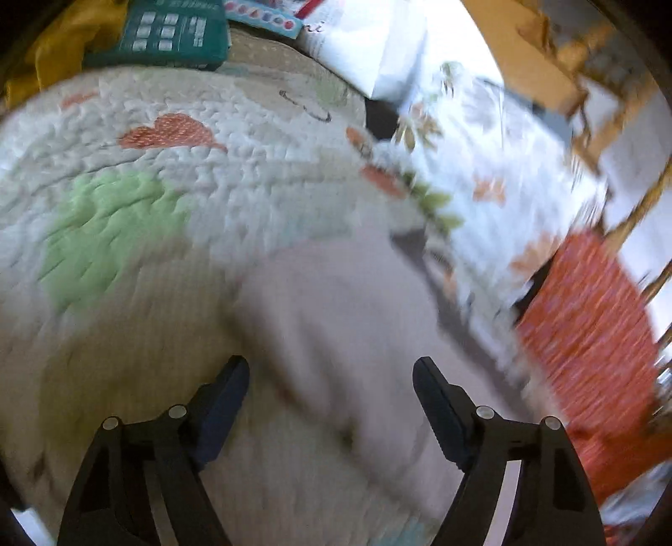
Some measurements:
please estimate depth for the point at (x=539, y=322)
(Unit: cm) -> It's roughly 48 cm from the lens.
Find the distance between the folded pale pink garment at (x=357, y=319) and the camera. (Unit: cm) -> 17 cm, roughly.
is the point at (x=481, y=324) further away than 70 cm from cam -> Nope.
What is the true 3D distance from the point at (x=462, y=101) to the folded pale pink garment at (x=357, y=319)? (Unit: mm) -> About 551 mm.
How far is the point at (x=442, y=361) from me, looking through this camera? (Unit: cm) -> It's roughly 21 cm from the lens.
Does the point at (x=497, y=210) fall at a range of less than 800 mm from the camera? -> Yep.
